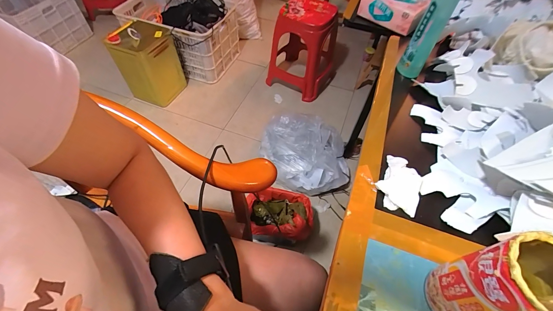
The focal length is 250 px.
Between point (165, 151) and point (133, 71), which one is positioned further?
point (133, 71)

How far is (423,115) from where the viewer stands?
0.40 meters

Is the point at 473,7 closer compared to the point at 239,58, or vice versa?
the point at 473,7

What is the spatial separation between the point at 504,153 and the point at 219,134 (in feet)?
4.02

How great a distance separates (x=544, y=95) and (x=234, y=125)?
1219 millimetres

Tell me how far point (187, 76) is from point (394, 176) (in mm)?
1430

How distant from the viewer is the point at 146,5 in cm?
140.6

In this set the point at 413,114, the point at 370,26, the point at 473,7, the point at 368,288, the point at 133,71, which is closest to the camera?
the point at 368,288

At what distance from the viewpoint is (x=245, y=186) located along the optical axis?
17.66 inches

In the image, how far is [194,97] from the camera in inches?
58.17

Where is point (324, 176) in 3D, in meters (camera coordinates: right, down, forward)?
(0.213, 0.093, 1.107)

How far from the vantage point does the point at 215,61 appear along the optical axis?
4.730ft

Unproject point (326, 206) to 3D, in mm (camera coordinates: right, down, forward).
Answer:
(221, 226, 1110)

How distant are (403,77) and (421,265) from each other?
12.93 inches

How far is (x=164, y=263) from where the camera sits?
263 mm

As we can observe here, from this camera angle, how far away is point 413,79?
0.45 meters

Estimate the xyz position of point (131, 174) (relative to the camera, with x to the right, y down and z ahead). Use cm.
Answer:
(-16.9, 2.2, 29.4)

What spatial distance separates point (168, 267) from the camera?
26.1 centimetres

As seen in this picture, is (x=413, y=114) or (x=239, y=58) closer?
(x=413, y=114)

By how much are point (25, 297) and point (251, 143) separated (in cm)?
119.2

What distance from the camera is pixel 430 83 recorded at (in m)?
0.45

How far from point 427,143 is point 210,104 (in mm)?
1286

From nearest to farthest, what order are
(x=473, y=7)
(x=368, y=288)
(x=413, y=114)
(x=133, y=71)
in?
(x=368, y=288), (x=413, y=114), (x=473, y=7), (x=133, y=71)
